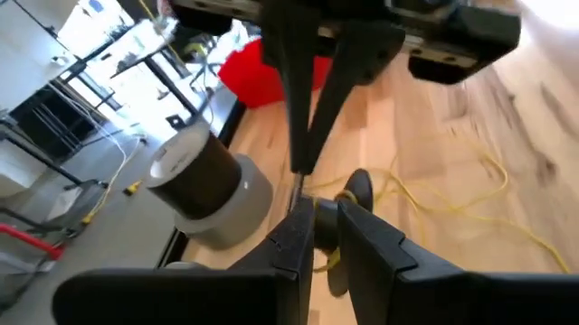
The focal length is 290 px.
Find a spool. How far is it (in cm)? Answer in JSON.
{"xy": [212, 184], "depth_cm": 35.9}
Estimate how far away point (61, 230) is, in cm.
265.6
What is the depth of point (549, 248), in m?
0.224
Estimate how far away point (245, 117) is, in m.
0.632
